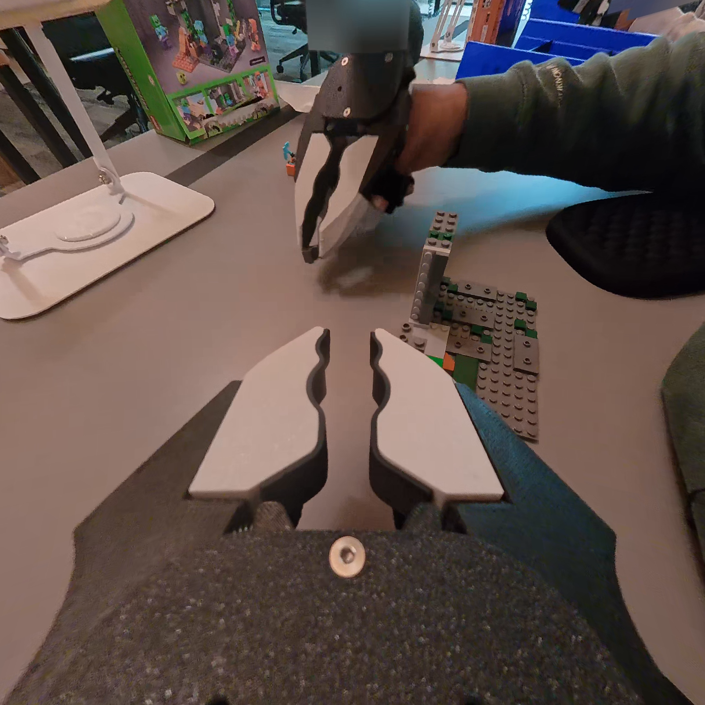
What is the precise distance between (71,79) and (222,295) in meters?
2.572

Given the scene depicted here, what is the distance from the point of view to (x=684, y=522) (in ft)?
0.529

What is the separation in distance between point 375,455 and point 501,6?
1139 mm

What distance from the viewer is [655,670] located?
0.136 ft

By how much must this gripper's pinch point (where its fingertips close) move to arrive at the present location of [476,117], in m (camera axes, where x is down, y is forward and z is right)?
(-0.192, 0.109, 0.108)

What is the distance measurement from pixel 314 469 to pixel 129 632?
38mm

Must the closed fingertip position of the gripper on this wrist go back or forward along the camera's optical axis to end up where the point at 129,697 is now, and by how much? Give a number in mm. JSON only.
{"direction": "back", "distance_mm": 108}

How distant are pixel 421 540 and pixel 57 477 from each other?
23.4 centimetres

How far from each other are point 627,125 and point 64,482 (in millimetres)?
500

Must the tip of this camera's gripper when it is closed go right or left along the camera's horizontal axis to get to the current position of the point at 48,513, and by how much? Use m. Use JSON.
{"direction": "left", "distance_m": 0.172}

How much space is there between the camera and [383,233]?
12.39 inches

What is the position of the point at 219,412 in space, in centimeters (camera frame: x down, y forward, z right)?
(1.6, 8.1, -3.7)

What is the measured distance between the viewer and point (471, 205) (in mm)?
343

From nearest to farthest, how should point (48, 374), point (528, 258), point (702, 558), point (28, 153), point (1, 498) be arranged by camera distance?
point (702, 558) → point (1, 498) → point (48, 374) → point (528, 258) → point (28, 153)

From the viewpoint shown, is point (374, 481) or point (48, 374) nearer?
point (374, 481)

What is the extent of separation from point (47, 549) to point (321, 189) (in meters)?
0.293

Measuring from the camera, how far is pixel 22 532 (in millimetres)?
163

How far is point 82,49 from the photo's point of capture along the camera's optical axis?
1.604 m

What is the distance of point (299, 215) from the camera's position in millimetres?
245

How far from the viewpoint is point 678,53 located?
0.236m

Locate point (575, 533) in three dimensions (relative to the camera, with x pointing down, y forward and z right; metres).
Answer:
(0.035, 0.057, 0.043)

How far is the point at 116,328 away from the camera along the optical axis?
0.247 m

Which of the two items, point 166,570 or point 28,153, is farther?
point 28,153

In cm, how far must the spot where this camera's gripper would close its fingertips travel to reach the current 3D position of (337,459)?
8.6

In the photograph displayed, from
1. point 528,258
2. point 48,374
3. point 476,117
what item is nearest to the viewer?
point 48,374

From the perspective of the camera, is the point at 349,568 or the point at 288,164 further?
the point at 288,164

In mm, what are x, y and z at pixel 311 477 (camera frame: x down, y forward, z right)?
(30, 71, -10)
